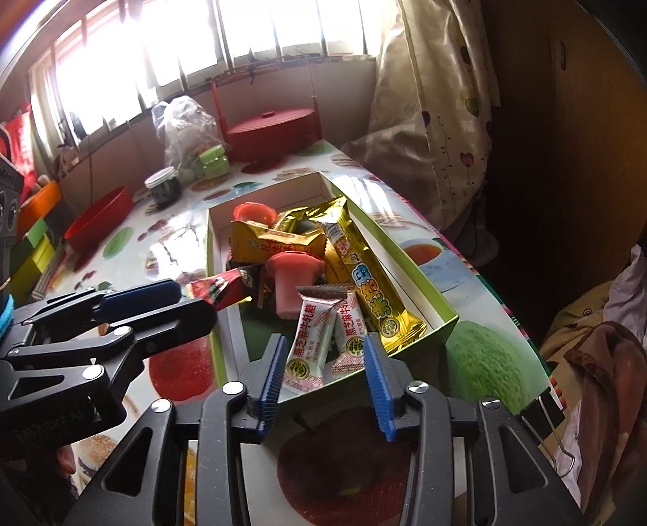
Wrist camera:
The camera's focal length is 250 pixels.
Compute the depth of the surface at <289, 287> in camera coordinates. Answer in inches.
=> Roughly 7.0 inches.
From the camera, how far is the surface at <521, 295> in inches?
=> Roughly 26.8 inches.
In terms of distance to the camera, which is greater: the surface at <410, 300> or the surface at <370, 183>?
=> The surface at <370, 183>.
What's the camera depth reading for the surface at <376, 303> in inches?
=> Roughly 6.4 inches.
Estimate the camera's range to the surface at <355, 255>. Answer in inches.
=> Roughly 7.0 inches.
